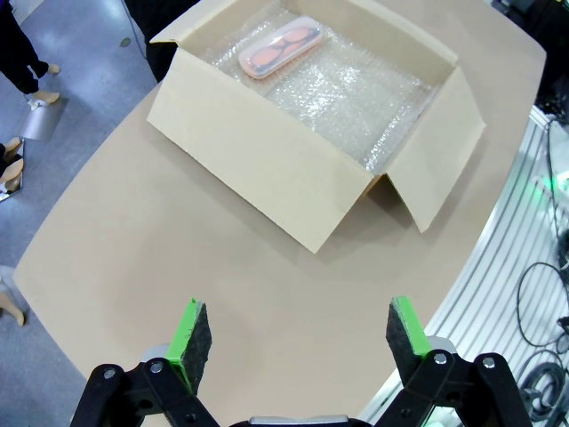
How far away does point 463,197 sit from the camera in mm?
473

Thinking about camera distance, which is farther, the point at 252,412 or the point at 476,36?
the point at 476,36

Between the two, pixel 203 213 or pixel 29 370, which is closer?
pixel 203 213

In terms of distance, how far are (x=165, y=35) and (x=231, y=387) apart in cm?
54.1

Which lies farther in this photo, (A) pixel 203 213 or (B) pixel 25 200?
(B) pixel 25 200

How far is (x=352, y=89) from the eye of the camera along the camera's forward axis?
19.64 inches

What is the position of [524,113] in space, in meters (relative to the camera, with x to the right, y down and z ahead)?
(0.502, -0.220, 0.516)

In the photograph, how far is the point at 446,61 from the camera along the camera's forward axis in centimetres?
43.0

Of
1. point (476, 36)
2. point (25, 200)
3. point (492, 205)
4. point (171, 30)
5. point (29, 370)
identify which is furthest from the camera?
point (25, 200)

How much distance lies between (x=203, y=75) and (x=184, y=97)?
1.80 inches

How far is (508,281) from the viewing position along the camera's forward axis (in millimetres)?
581

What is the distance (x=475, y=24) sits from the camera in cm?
57.1

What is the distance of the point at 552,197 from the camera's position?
0.623 m

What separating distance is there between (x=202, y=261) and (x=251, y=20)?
42.8 cm

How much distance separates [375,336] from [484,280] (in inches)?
13.13

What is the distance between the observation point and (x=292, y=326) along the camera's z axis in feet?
1.406

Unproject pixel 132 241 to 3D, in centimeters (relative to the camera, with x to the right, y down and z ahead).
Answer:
(-23.1, 3.5, 45.3)

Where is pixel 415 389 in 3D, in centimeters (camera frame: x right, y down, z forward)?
(3.8, 4.9, 7.9)

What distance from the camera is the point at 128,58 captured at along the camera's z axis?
4.986 ft

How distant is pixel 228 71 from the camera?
49.5cm

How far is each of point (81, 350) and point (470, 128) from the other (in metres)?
0.713

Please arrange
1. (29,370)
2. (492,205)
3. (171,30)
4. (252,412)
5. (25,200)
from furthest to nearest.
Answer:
(25,200) > (29,370) > (492,205) > (171,30) > (252,412)

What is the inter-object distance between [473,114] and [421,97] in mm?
96
